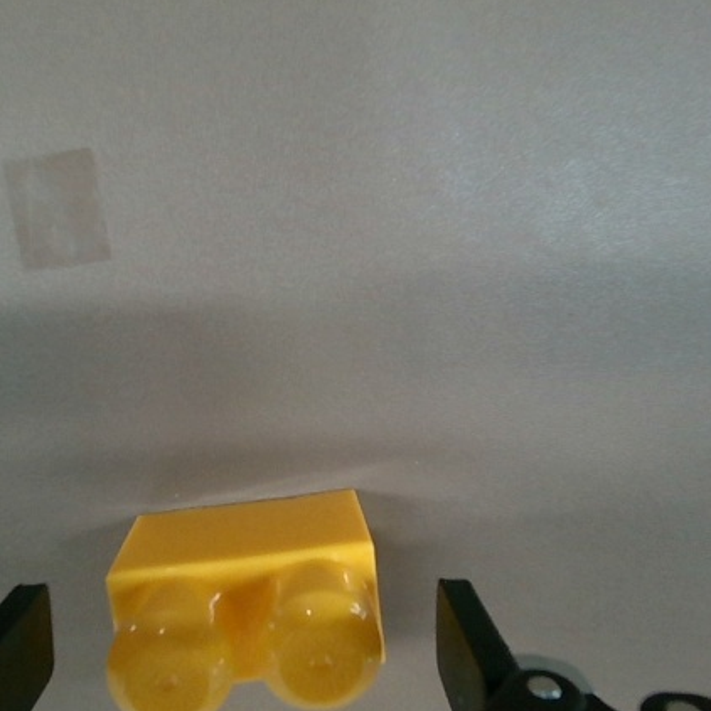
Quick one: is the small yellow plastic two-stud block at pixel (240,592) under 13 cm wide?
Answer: Yes.
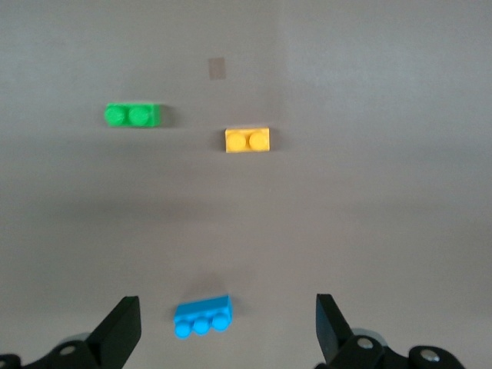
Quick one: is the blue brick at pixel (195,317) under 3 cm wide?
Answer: No.
